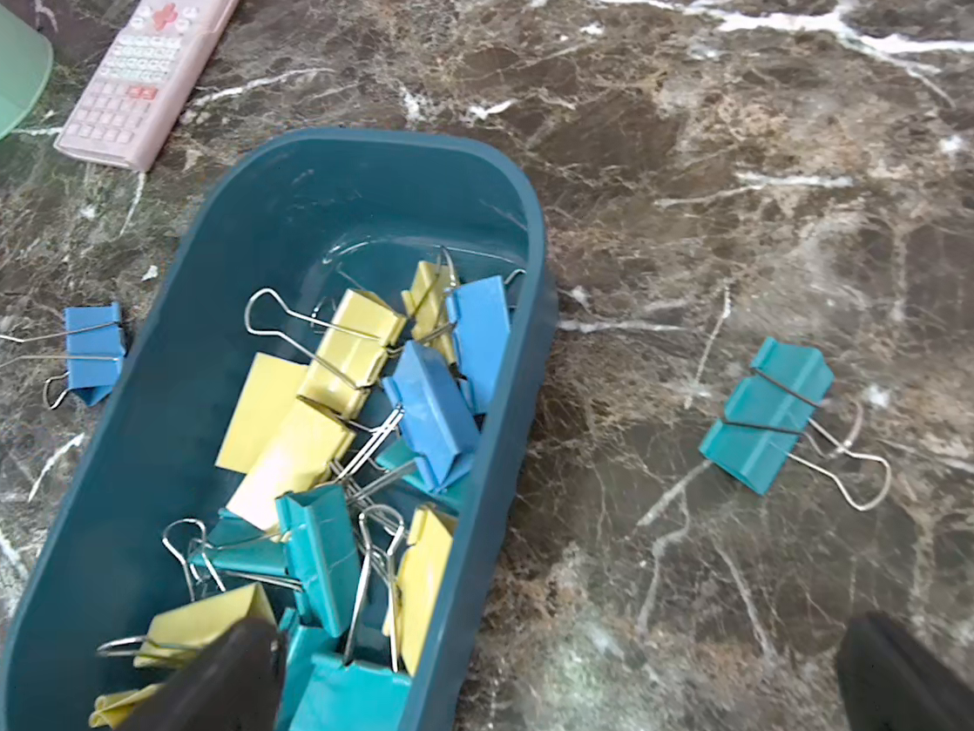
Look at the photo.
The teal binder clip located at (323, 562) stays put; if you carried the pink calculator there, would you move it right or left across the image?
right
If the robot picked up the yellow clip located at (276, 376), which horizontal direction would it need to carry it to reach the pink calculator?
left
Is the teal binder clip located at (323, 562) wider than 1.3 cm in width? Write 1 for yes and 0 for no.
1
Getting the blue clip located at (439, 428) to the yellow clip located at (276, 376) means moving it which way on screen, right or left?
left
